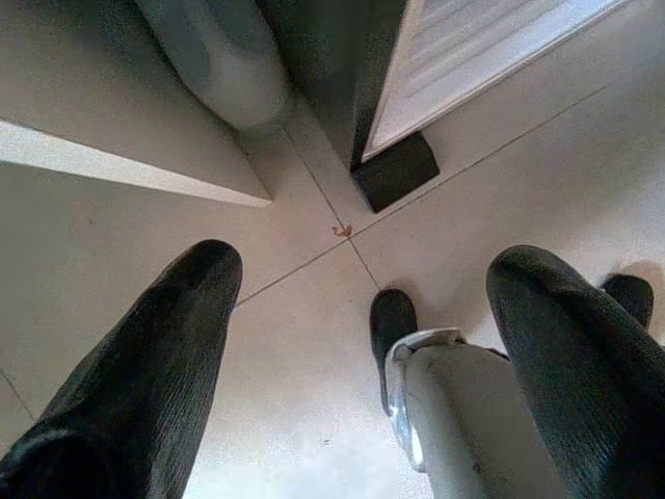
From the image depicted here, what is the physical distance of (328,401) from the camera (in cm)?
64.3

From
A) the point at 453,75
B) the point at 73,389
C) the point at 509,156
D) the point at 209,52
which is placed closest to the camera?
the point at 73,389

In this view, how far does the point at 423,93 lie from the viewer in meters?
0.51

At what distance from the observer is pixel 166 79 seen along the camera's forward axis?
0.40m

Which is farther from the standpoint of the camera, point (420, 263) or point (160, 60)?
point (420, 263)

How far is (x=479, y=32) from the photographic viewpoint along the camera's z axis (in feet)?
1.64

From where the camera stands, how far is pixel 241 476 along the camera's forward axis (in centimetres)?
65.3

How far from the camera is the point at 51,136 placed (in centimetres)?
16.7

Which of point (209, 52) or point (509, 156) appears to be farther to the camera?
point (509, 156)

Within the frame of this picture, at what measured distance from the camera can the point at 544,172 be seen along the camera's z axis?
0.61 metres

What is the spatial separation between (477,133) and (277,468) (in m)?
0.58

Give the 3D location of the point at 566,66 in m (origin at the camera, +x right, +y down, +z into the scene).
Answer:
(0.329, -0.260, 0.594)

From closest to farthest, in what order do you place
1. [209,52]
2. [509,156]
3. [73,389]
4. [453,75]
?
[73,389], [209,52], [453,75], [509,156]

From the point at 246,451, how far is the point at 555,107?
0.69m

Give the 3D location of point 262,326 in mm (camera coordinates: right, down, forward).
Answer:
(-110, 118, 640)

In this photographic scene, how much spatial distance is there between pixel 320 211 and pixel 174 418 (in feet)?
1.85

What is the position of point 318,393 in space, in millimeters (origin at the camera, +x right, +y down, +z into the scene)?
(-25, 220, 643)

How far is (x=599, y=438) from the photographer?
0.06m

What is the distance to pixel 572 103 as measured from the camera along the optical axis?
0.60 m

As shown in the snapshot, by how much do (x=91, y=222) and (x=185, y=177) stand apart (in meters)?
0.43

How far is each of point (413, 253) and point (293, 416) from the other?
30.8 centimetres

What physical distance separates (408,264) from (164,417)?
58.2cm

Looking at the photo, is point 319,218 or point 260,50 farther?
point 319,218
